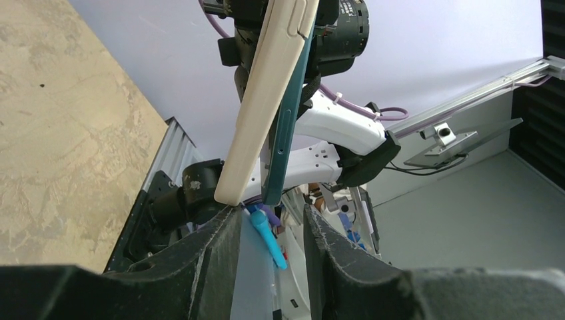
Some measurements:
### How far away from the viewer does the surface at (74, 46) sit in inches?
approximately 19.2 inches

### From the viewpoint of this shot, is the surface at (198, 50) under 40 inches away? Return a boolean.
true

### camera to the surface at (440, 228) distance pls
Report lengths in inches.
approximately 114.1 inches

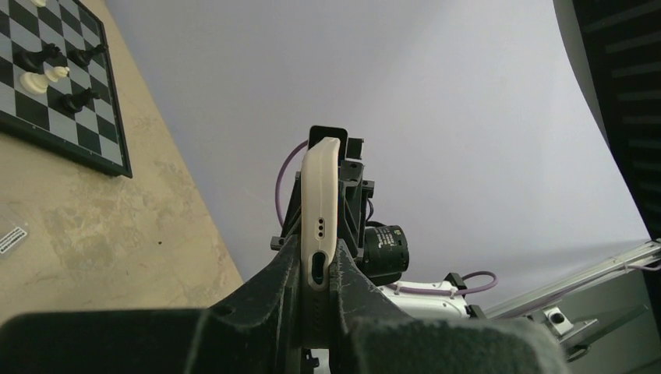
### How far away from the viewer does the surface at (153, 216) sit in inches?
approximately 20.9 inches

### From the viewpoint of this shot, is the surface at (185, 253) under 44 inches away? Return a boolean.
true

### camera to the surface at (555, 167) distance pls
Report lengths in inches.
approximately 30.4 inches

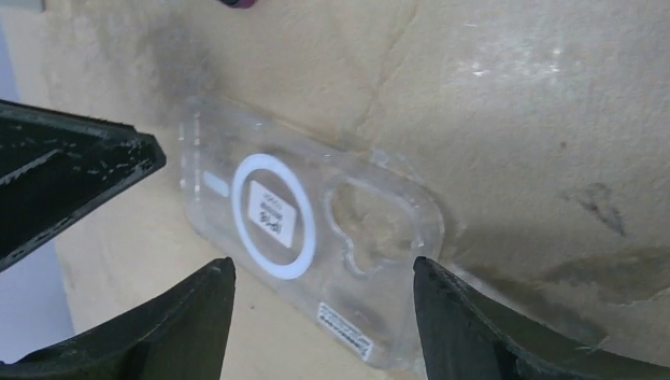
### How far away from the viewer does the surface at (52, 137) sit in inches?
approximately 6.4 inches

### From the viewpoint of this shot, is the surface at (105, 350) under 1.4 inches away? Return a boolean.
false

### camera to the surface at (656, 345) distance pls
Report lengths in inches.
approximately 4.6 inches

